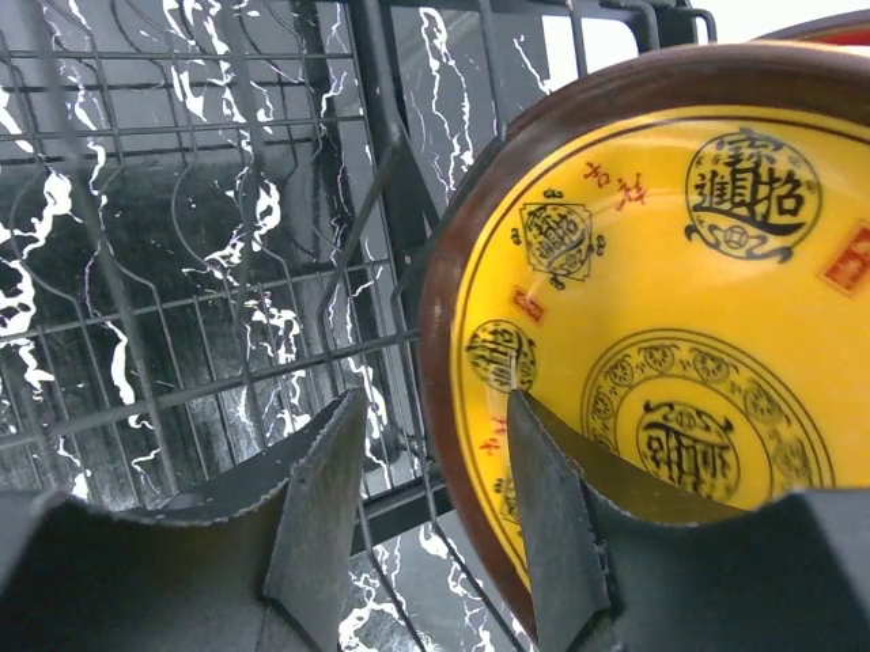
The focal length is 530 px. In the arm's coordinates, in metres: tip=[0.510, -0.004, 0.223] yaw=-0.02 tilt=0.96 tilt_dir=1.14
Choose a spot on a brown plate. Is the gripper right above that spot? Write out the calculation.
Brown plate: pixel (759, 78)
Where the gripper would land: (426, 399)
Gap right in the picture: about 0.008 m
Gap up in the picture: about 0.058 m
Picture right, in the arm's axes = (cos(yaw), sin(yaw)) = (cos(-0.02), sin(-0.02)) = (1.000, -0.020)
Picture up, in the arm's axes = (-sin(yaw), cos(yaw)) = (0.020, 1.000)
Move = gap right * picture right + gap up * picture up = 0.008 * (1.000, -0.020) + 0.058 * (0.020, 1.000) = (0.009, 0.058) m
Goal = tip + move = (0.510, -0.004) + (0.009, 0.058) = (0.519, 0.054) m
Length of the move = sqrt(0.009^2 + 0.058^2) = 0.059 m
Lined up (within 0.02 m)? 0.059 >= 0.02, so no
